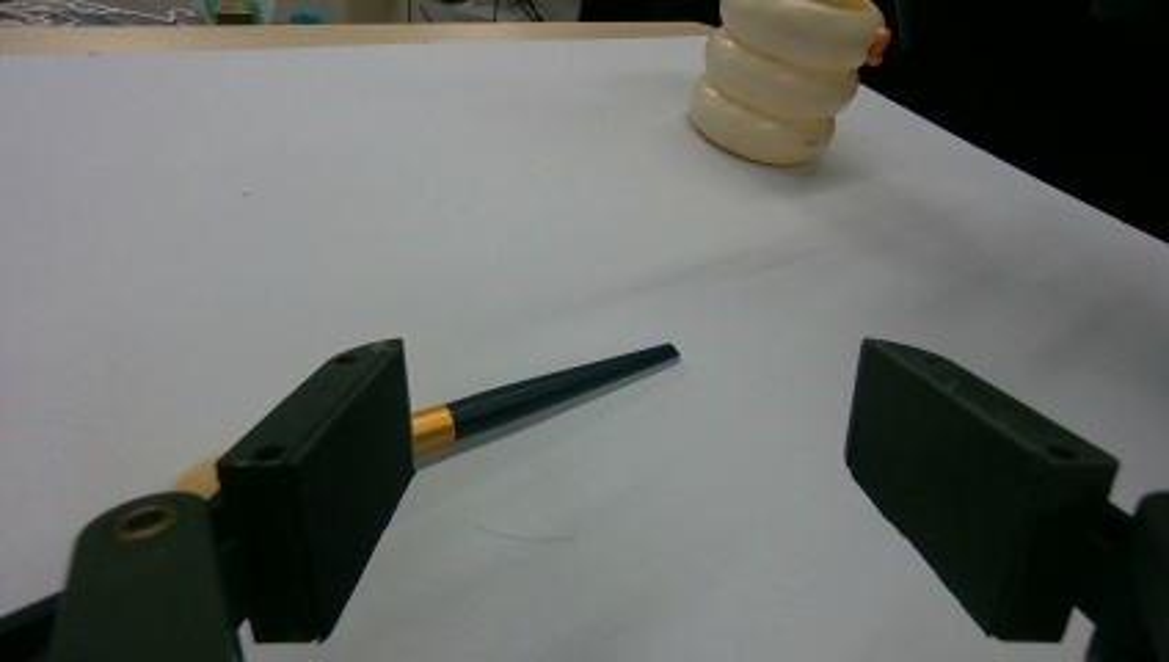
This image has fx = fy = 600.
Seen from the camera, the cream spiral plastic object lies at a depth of 365 mm.
